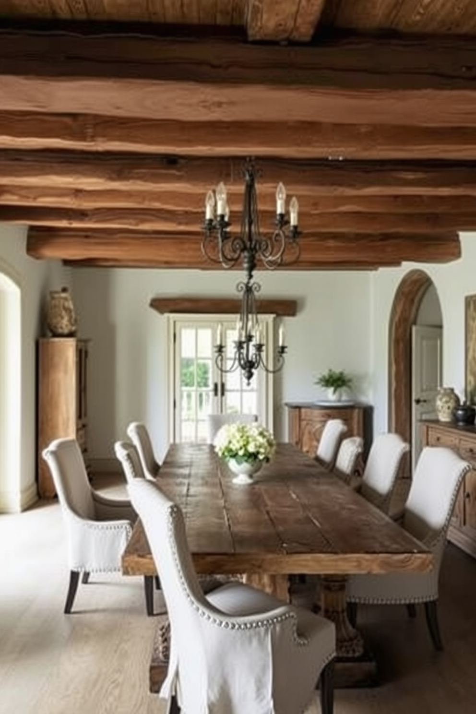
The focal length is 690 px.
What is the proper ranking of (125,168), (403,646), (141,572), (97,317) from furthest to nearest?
(97,317) > (125,168) > (403,646) > (141,572)

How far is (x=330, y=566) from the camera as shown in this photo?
2451 mm

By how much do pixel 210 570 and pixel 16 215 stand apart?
383 centimetres

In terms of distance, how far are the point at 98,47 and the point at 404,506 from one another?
8.58 ft

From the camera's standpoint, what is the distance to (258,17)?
2.37 meters

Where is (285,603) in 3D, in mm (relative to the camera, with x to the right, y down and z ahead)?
(180, 941, 2635)

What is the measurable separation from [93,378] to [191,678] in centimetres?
638

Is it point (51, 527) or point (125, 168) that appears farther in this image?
point (51, 527)

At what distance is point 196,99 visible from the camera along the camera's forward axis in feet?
9.08

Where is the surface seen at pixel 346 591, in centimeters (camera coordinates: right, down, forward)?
(48, 104, 307)

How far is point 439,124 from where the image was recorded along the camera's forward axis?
3.14m

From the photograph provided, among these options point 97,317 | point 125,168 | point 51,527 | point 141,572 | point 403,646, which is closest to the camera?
point 141,572

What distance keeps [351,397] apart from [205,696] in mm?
6591

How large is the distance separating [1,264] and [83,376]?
2.14 meters

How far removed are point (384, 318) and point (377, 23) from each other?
5755 millimetres

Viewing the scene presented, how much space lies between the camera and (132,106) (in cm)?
285

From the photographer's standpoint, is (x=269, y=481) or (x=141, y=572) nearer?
(x=141, y=572)

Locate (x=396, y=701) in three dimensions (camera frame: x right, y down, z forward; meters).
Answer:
(0.65, 1.41, 2.82)

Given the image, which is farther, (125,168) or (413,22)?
(125,168)

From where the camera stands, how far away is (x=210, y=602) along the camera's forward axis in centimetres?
256

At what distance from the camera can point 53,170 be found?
163 inches

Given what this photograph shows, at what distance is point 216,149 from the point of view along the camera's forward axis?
11.8 ft

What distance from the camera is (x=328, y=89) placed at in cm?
265
